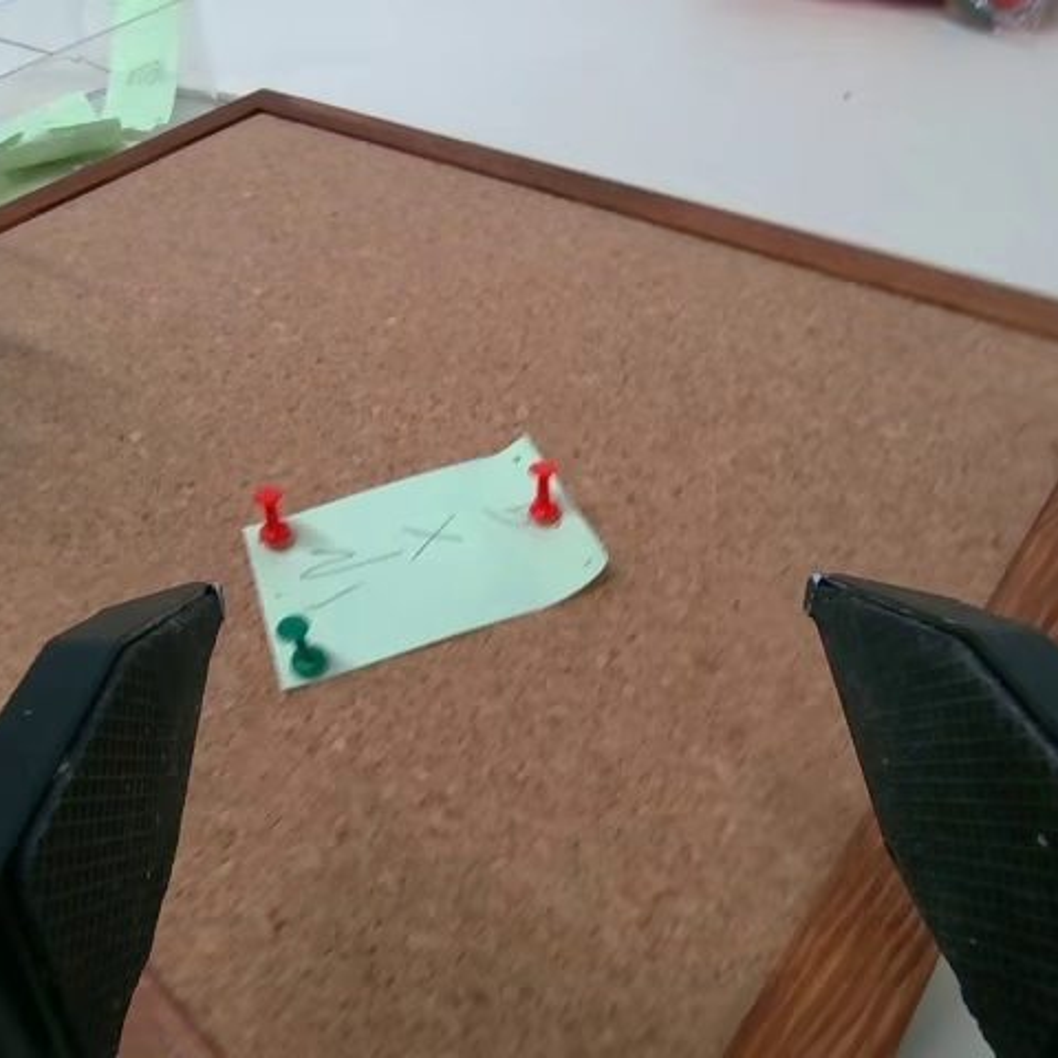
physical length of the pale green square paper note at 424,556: 8 centimetres
